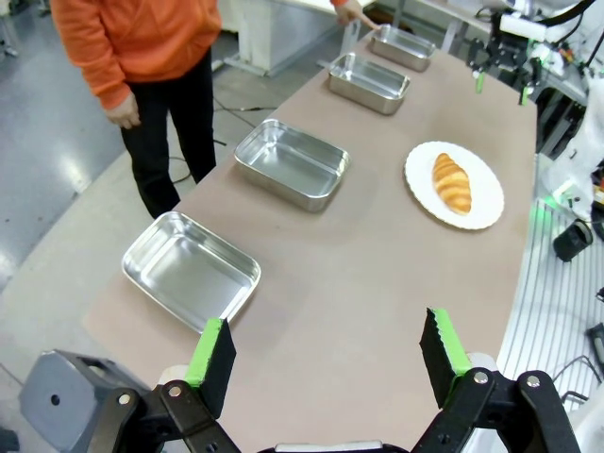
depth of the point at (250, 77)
Approximately 2203 mm.

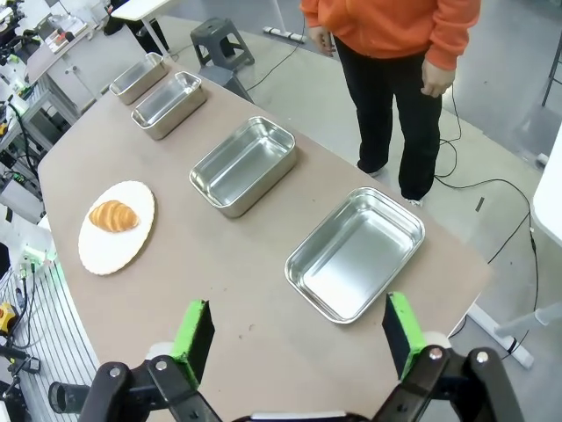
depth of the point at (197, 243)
Approximately 555 mm.

